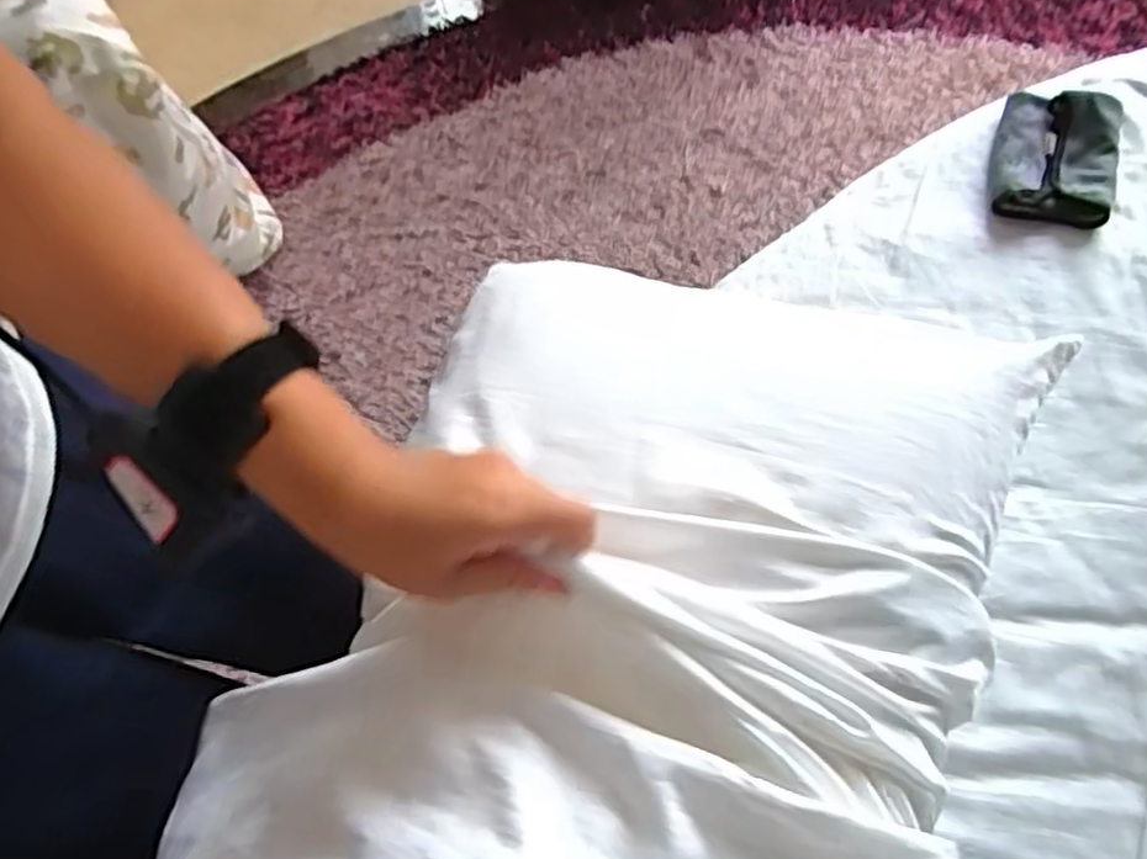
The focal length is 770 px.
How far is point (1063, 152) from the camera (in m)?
0.704
